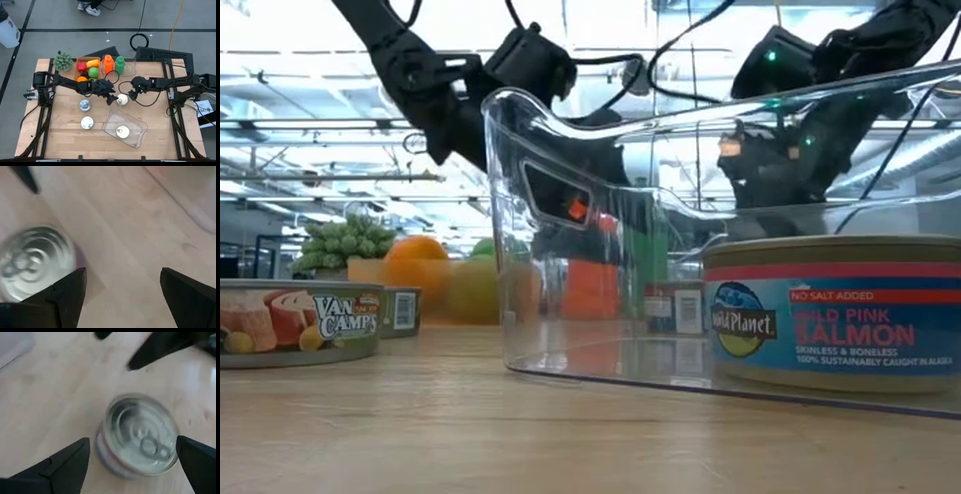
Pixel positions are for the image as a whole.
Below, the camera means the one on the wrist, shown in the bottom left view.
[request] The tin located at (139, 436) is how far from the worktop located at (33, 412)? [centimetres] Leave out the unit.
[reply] 11.5
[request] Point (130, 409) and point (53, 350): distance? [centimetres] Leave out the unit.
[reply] 14.0
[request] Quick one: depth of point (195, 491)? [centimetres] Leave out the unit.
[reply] 8.2
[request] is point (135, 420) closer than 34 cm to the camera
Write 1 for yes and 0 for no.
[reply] 1
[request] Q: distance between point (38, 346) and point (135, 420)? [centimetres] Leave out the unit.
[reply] 16.6
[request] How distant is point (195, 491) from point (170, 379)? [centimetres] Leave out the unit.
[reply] 23.6
